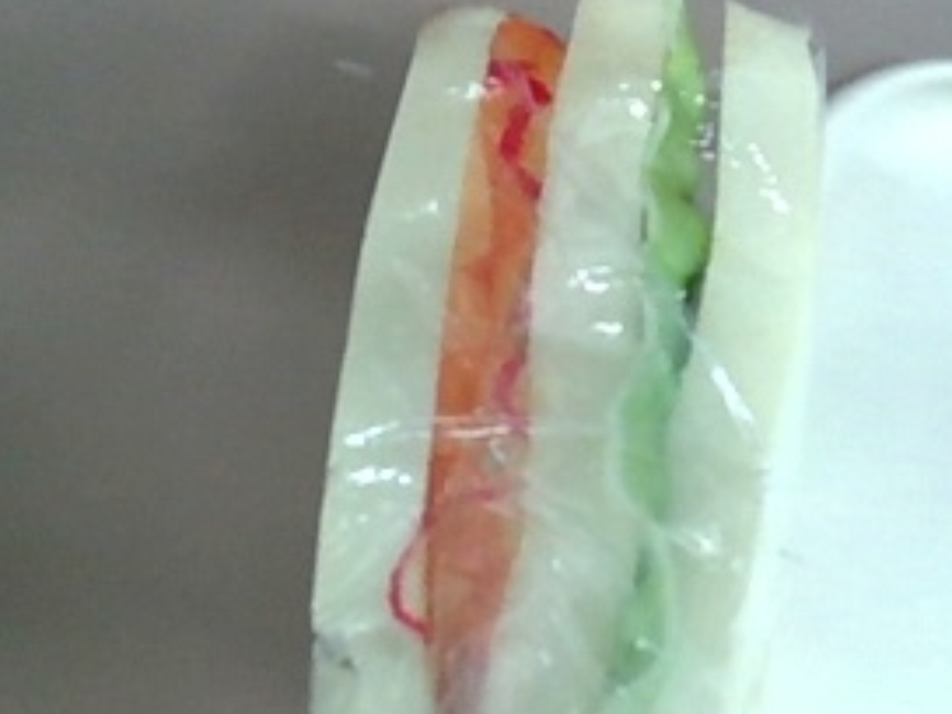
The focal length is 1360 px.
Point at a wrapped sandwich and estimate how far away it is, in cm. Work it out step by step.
Pixel: (554, 540)
Opposite edges: (315, 558), (750, 625)
Size in the image = sqrt((750 - 315)^2 + (625 - 558)^2) = 440 px
Actual size ≈ 4.0 cm
Depth = focal length * actual size / size in the image = 1360 * 4.0 / 440 = 12.4 cm
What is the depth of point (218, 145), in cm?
27.6
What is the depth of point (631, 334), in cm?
13.0
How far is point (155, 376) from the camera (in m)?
0.288
